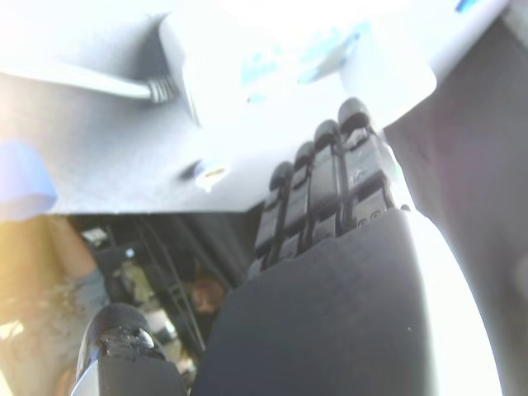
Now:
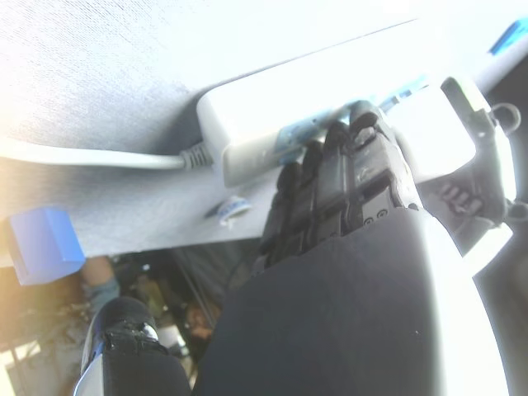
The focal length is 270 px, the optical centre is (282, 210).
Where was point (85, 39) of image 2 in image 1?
out of view
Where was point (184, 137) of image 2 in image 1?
[150, 68]
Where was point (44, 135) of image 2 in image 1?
[9, 52]
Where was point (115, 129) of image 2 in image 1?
[79, 53]
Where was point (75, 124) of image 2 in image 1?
[39, 42]
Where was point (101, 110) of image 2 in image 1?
[65, 29]
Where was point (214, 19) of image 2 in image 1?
out of view
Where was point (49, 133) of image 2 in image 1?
[14, 49]
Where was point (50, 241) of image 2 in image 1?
[22, 173]
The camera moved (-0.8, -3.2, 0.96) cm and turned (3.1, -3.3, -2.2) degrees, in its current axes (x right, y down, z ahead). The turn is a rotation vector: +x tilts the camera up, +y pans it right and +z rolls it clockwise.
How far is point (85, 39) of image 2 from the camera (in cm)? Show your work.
Same point in image 1: out of view, so can't triangulate
Estimated depth ≈ 8.2 cm
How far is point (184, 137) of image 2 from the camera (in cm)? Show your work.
Same point in image 1: (150, 68)
Lens distortion: small
Without the rotation = (150, 68) rotated by (-3.1, 3.3, 2.2) degrees = (177, 85)
Disparity in y = 85 - 137 = -52 px
Pixels from centre = 85 - 210 = -125 px
Depth = (focal length × move down - pixels from centre × move ahead) / disparity = (270 × (-3.2) - (-125) × 0.96) / (-52) = (-864 - (-120)) / (-52) = -744 / (-52) = 14.3 cm
